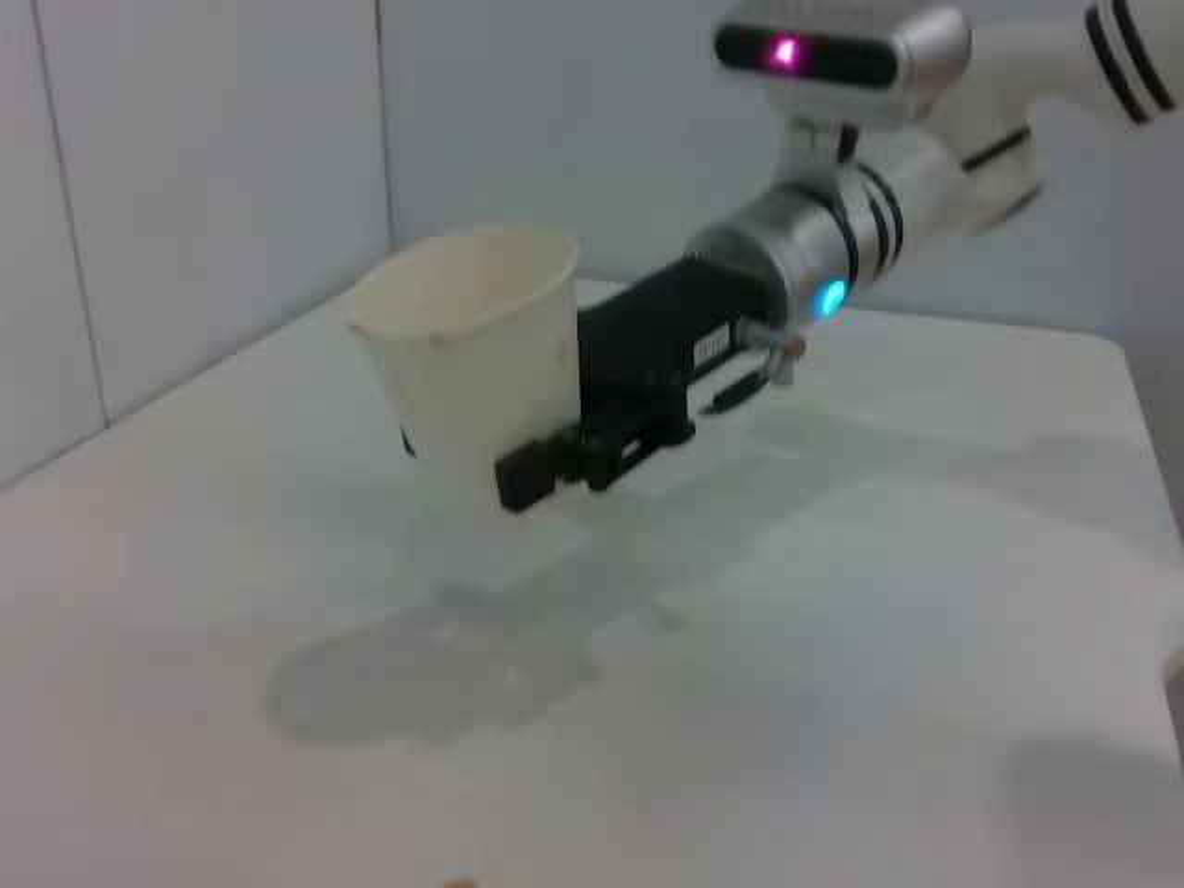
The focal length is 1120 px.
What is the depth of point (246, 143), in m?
0.745
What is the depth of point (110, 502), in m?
0.581
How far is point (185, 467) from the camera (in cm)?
61.8
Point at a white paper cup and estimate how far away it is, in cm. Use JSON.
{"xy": [474, 365], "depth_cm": 34.3}
